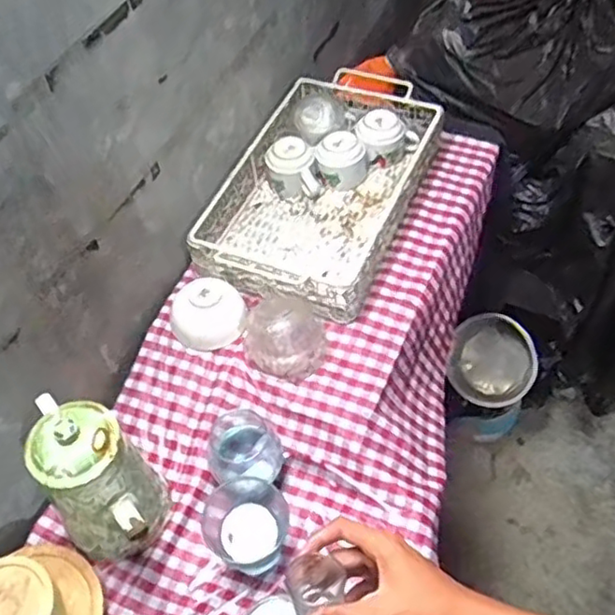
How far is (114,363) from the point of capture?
911mm

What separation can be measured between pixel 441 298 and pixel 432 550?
0.385 meters

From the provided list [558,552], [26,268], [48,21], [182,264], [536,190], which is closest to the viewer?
[48,21]

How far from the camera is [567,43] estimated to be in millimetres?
1166

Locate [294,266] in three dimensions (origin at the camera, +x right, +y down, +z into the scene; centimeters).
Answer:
(-2.0, -6.2, 101.2)

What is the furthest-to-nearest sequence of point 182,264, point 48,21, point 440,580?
point 182,264 > point 48,21 > point 440,580

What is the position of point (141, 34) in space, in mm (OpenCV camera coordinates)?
(-191, -313, 759)

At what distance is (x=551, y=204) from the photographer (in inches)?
48.13

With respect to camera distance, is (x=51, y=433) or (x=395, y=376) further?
(x=395, y=376)

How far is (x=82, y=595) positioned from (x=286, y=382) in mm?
360

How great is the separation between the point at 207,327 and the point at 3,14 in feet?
1.494

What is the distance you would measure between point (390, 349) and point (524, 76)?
0.553 metres

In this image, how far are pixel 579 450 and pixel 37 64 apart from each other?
148.5 cm

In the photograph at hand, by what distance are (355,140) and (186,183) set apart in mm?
295

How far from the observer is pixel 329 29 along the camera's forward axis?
128.2 cm

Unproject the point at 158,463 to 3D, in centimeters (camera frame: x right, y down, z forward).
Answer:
(-19.6, 20.5, 84.7)

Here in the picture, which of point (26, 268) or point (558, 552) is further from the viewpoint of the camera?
point (558, 552)

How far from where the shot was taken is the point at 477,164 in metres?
1.119

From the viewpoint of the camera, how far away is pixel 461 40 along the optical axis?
1.104 m

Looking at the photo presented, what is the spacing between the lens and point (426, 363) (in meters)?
0.967

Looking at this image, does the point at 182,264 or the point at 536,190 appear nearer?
the point at 182,264

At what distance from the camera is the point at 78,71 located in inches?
26.86

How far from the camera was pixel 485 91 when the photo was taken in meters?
1.131
